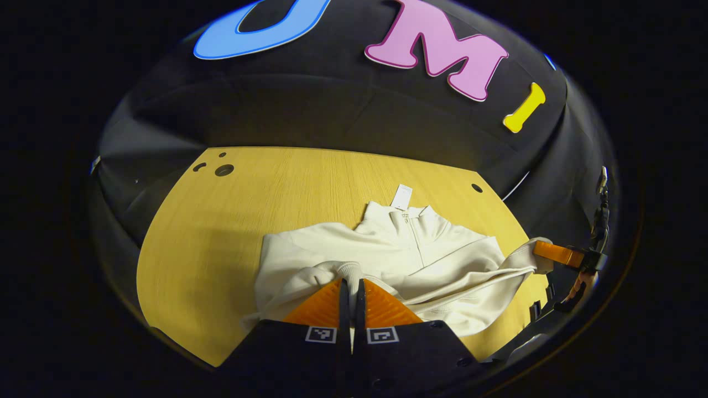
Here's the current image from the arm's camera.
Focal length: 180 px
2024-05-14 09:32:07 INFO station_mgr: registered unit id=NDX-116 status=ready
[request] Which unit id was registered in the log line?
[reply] The registered unit id was NDX-116.
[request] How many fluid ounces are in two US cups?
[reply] 16 fluid ounces
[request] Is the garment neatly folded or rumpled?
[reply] Rumpled
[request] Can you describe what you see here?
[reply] A pale garment lies on a light wooden table, held by orange-tipped grippers, with colourful letters on a black backdrop behind it.
[request] Quick one: depth of the table at pixel (209, 231)?
[reply] Close to 24.7 cm.
[request] Tell me the distance from the camera to the point at (359, 131).
[reply] It's roughly 44.6 cm from the lens.
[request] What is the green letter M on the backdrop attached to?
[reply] The M is pink, not green; it's on black cloth.
